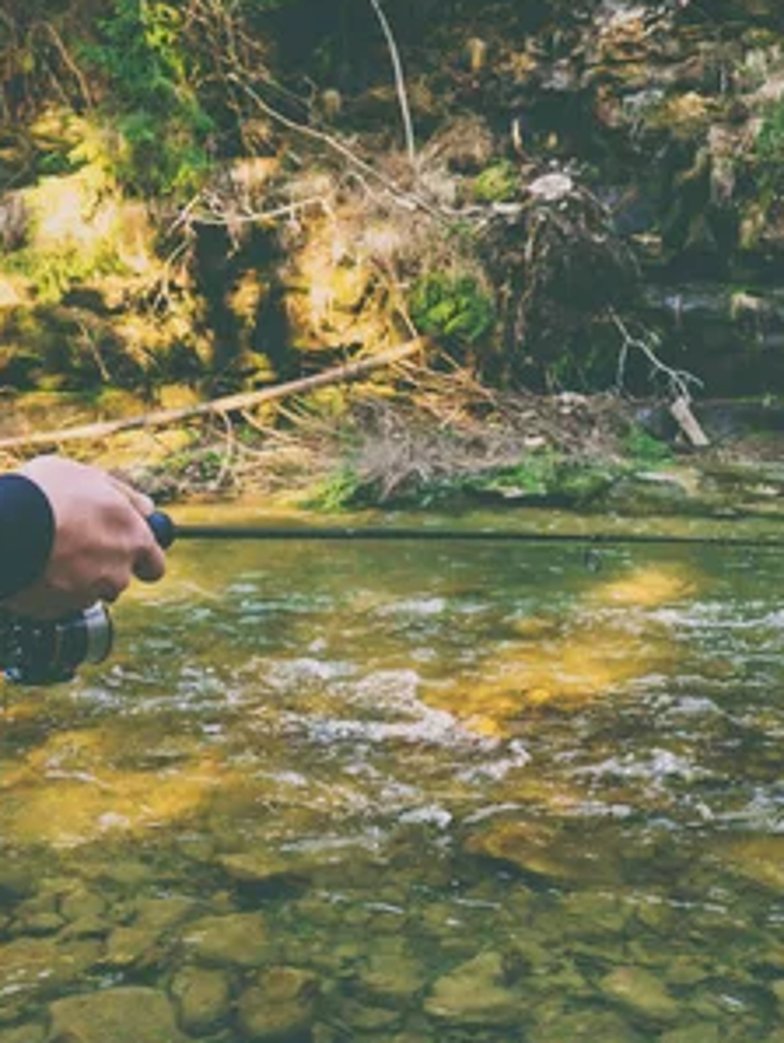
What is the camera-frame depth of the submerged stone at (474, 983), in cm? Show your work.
Opposite edges: (424, 1002), (525, 1002)
Real size across the line of sight ≈ 26.3 cm
Size in the image = 525 - 424 = 101 px
Focal length ≈ 1210 px
Distance = focal length · real size / size in the image = 1210 · 26.3 / 101 = 315.1 cm
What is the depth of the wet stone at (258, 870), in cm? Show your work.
Opposite edges: (220, 868), (311, 865)
Real size across the line of sight ≈ 28.6 cm
Size in the image = √((311 - 220)² + (868 - 865)²) = 91 px
Distance = focal length · real size / size in the image = 1210 · 28.6 / 91 = 380.3 cm
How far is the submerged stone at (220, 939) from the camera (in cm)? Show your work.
Opposite edges: (182, 940), (270, 940)
Real size across the line of sight ≈ 24.8 cm
Size in the image = 270 - 182 = 88 px
Distance = focal length · real size / size in the image = 1210 · 24.8 / 88 = 341.0 cm
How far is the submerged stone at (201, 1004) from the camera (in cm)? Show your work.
Opposite edges: (200, 967), (200, 1033)
Real size across the line of sight ≈ 17.3 cm
Size in the image = 1033 - 967 = 66 px
Distance = focal length · real size / size in the image = 1210 · 17.3 / 66 = 317.2 cm
